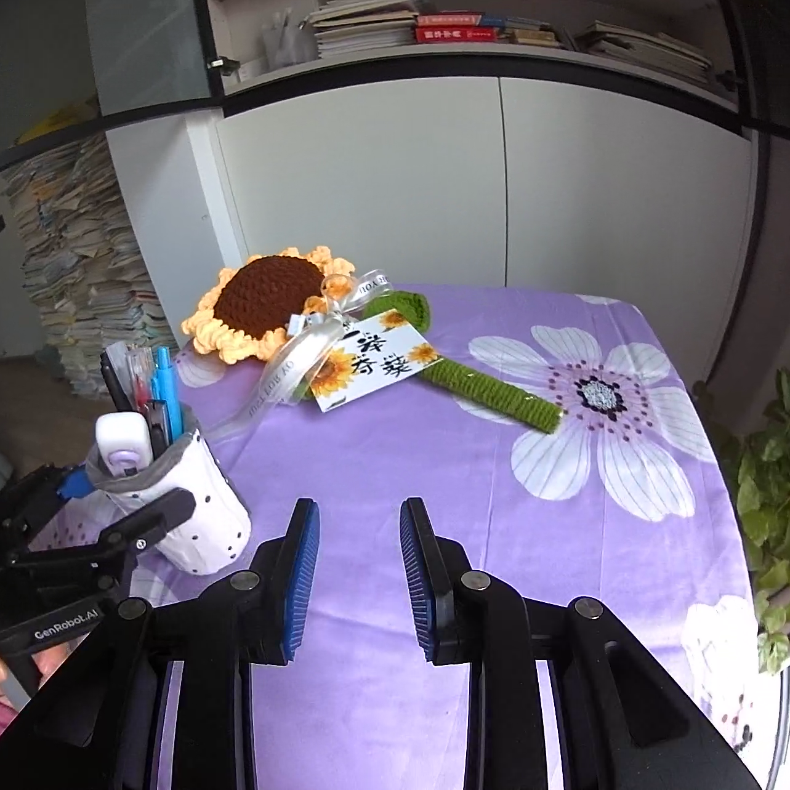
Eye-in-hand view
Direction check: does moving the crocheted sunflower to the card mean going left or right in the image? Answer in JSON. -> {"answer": "right"}
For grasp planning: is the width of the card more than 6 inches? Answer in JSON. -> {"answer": false}
